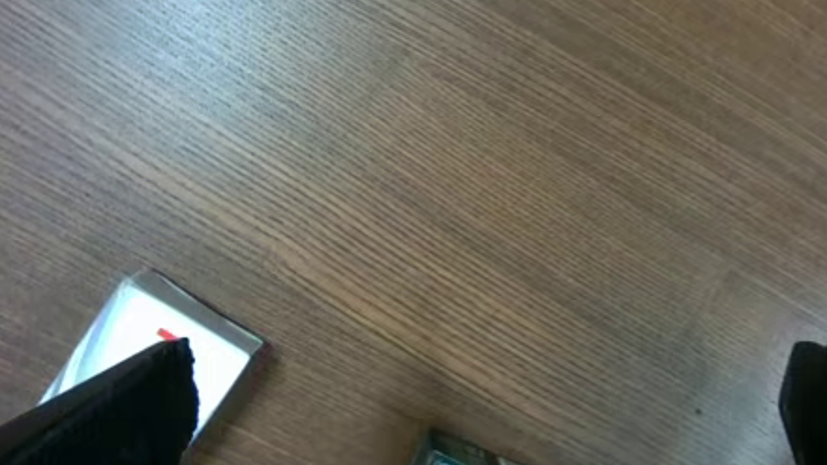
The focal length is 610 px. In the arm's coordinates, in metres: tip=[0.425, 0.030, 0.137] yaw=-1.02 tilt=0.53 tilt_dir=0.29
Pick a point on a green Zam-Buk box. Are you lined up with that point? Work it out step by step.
Green Zam-Buk box: at (443, 452)
Spot straight below the gripper: (433, 261)
Gap right in the image ~ 0.004 m
Gap up in the image ~ -0.067 m
Image right, in the arm's axes = (cos(yaw), sin(yaw)) = (cos(-1.02), sin(-1.02)) = (0.523, -0.852)
Image up, in the arm's axes = (-sin(yaw), cos(yaw)) = (0.852, 0.523)
Move = gap right * image right + gap up * image up = 0.004 * (0.523, -0.852) + (-0.067) * (0.852, 0.523) = (-0.055, -0.038) m
Target = tip + move = (0.425, 0.030) + (-0.055, -0.038) = (0.370, -0.008) m
Length of the move = sqrt((-0.055)**2 + (-0.038)**2) = 0.067 m
Lined up (within 0.02 m)? 0.067 >= 0.02, so no
